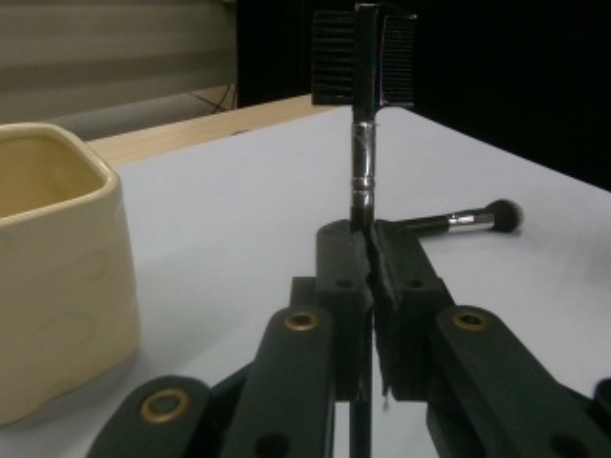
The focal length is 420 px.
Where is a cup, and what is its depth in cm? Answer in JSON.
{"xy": [29, 319], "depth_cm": 16.4}
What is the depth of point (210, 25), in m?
1.629
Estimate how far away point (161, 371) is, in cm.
22.5
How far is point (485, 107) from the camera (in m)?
1.043
